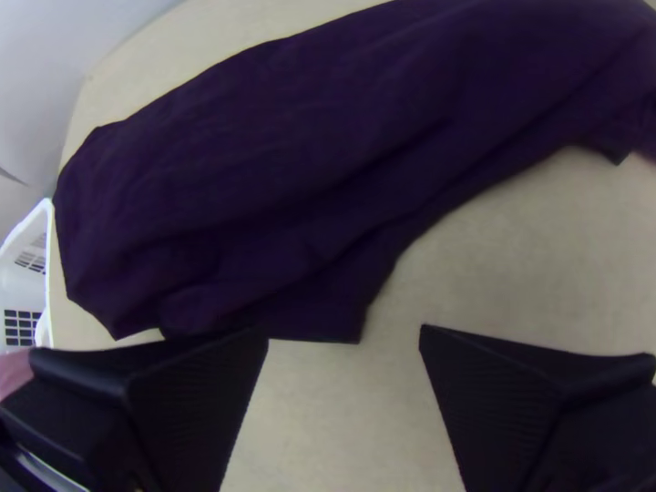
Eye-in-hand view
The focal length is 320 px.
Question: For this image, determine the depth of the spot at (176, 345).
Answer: Approximately 0.068 meters.

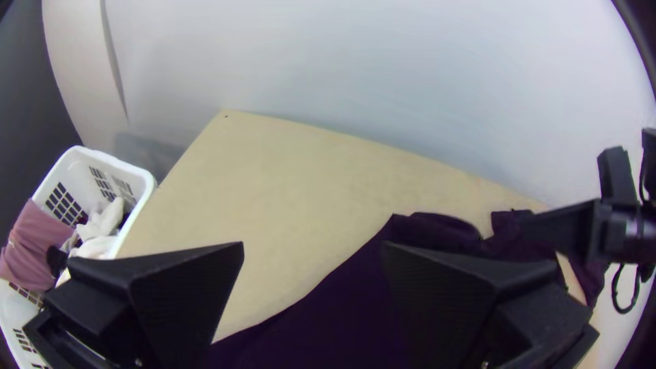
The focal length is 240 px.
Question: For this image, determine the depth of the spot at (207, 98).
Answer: Approximately 0.473 meters.

